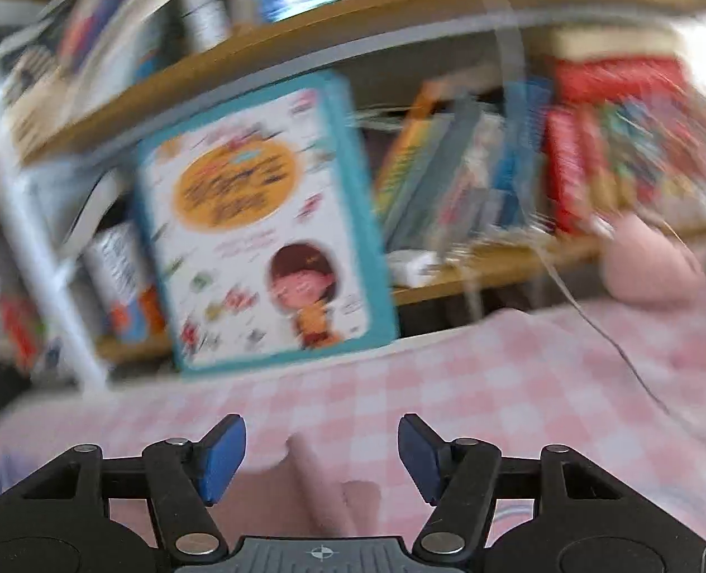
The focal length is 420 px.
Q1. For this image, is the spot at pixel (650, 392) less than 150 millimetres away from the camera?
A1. no

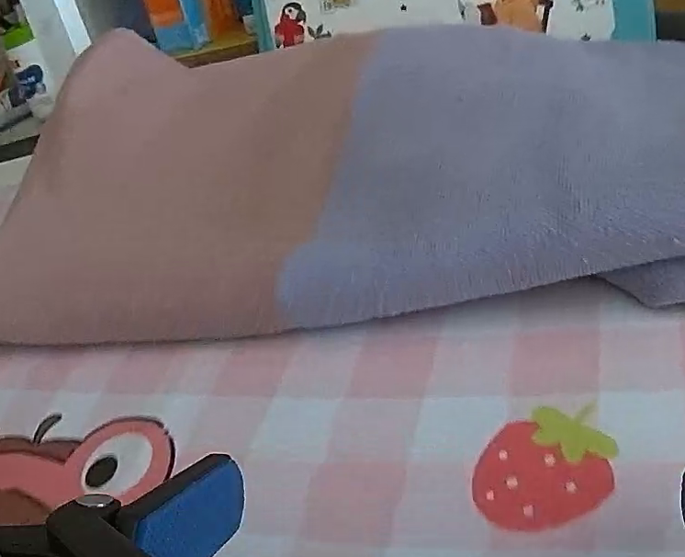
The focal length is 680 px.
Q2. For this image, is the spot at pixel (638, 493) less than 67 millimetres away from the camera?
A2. no

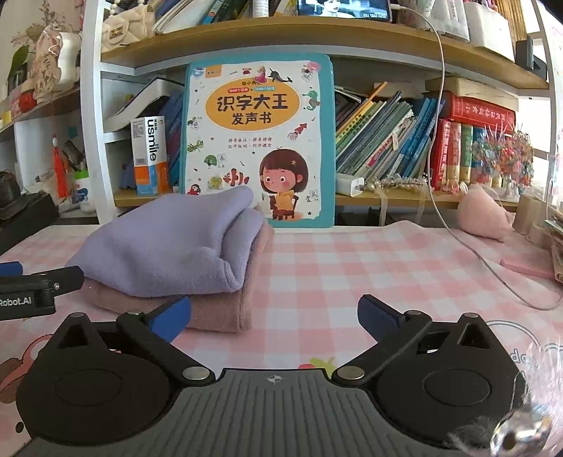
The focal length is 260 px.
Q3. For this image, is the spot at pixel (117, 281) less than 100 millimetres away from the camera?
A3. no

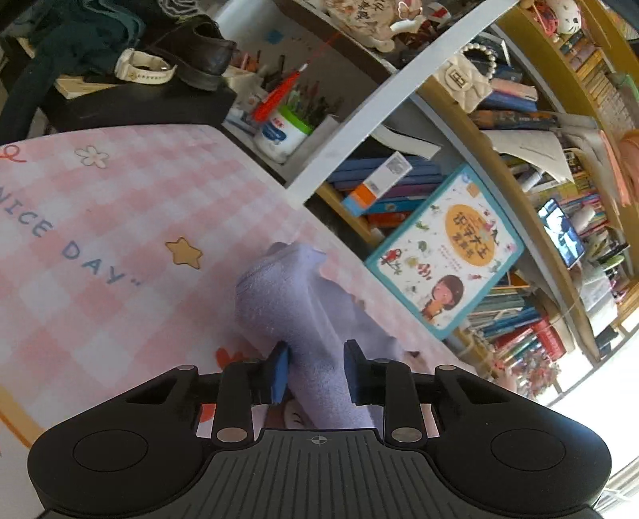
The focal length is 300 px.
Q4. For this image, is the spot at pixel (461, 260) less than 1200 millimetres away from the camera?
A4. yes

